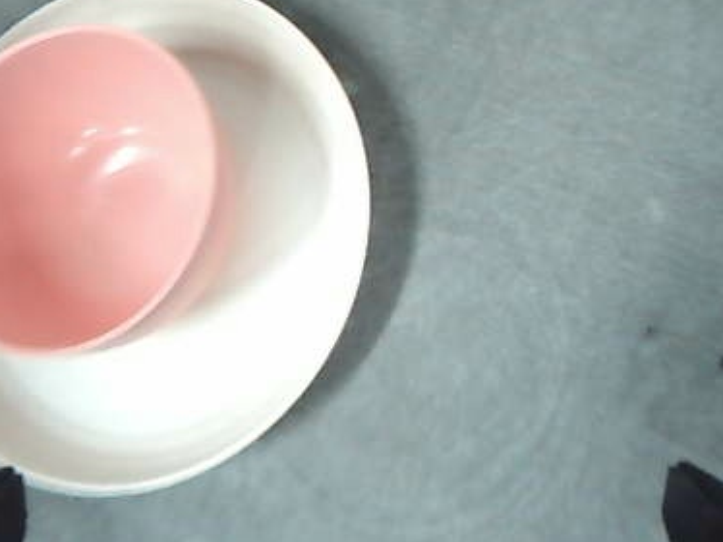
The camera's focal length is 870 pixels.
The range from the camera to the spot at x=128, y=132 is 34.4 centimeters.
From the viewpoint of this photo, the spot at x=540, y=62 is 32.3 centimeters away.
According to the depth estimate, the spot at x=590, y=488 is 28.9 centimeters from the camera.
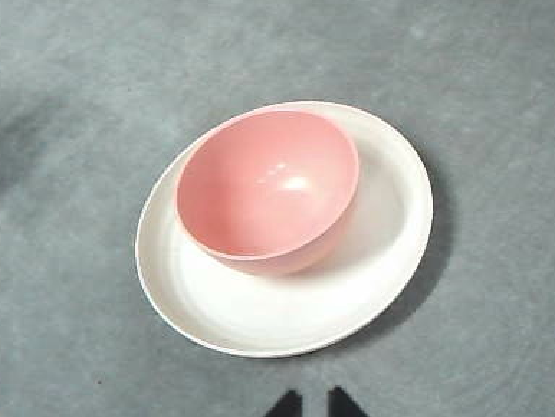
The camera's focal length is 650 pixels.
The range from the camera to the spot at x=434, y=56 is 51.4 centimeters.
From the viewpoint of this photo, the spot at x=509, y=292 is 38.2 centimeters away.
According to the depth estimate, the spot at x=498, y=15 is 52.2 centimeters from the camera.
